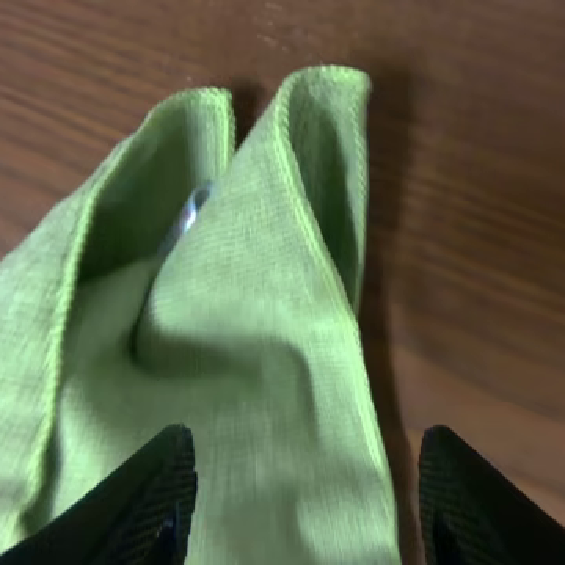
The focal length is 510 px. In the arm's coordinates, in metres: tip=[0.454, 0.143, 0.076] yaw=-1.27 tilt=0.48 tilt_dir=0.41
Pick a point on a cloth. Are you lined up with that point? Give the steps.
Cloth: at (104, 342)
Spot straight below the gripper: (317, 396)
Error right in the picture ≈ -0.069 m
Error up in the picture ≈ 0.017 m
Picture right, in the arm's axes = (cos(yaw), sin(yaw)) = (cos(-1.27), sin(-1.27)) = (0.296, -0.955)
Picture up, in the arm's axes = (-sin(yaw), cos(yaw)) = (0.955, 0.296)
Move = error right · picture right + error up · picture up = -0.069 · (0.296, -0.955) + 0.017 · (0.955, 0.296) = (-0.004, 0.071) m
Target = tip + move = (0.454, 0.143) + (-0.004, 0.071) = (0.450, 0.214) m
Distance to move = √((-0.004)² + 0.071²) = 0.071 m
Lined up (within 0.02 m)? 0.071 ≥ 0.02, so no
